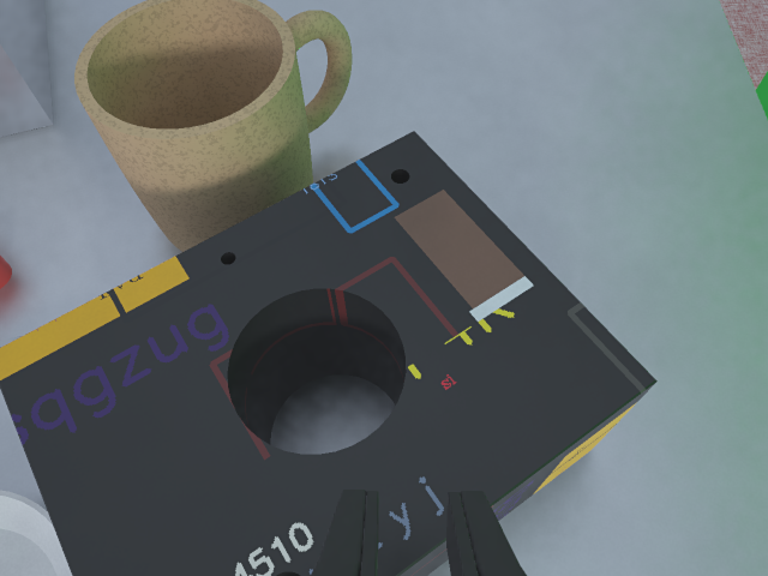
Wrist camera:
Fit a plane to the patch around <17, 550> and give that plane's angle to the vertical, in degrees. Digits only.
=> 90
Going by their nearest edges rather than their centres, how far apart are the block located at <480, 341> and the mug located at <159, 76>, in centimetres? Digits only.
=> 2.4
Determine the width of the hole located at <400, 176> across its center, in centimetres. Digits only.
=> 0.6
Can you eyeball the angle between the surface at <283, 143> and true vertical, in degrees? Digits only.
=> 1
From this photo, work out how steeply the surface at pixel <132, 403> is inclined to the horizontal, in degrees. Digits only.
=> 0
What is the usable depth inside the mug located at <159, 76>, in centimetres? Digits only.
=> 6.8
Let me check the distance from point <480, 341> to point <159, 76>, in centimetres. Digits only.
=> 16.2
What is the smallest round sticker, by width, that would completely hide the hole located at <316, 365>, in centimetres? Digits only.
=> 4.5
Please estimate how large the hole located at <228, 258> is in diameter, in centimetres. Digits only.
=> 0.4
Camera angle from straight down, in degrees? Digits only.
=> 30
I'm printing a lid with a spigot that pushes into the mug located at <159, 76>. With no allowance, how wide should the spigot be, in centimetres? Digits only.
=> 6.2
